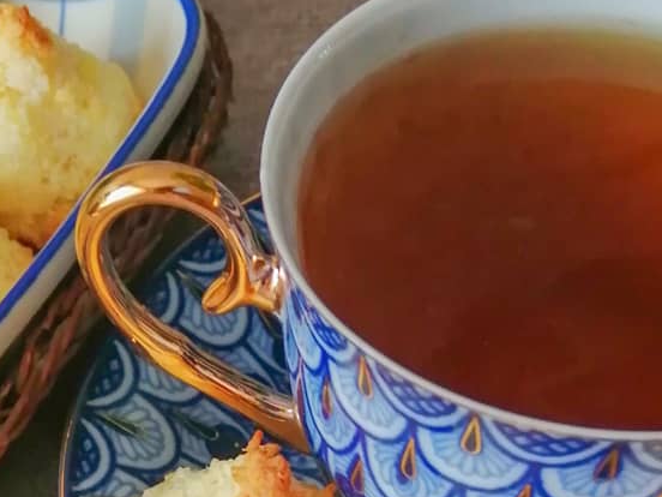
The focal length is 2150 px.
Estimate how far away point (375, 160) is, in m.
0.308
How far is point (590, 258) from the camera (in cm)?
30.6
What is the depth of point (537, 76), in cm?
31.6
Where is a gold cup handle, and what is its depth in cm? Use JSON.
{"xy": [218, 297], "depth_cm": 30.0}
